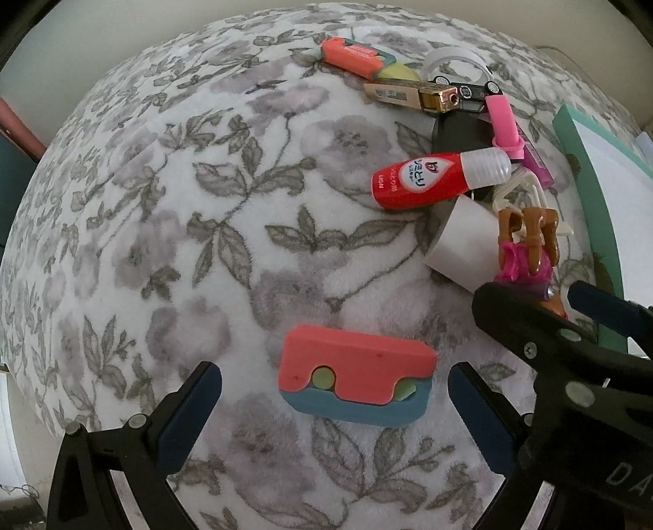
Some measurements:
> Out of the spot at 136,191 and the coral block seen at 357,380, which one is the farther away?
the spot at 136,191
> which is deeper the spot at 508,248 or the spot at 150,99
the spot at 150,99
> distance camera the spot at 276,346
13.3 centimeters
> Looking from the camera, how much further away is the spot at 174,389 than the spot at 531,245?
4.8 centimeters
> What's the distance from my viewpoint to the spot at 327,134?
17.4 centimeters
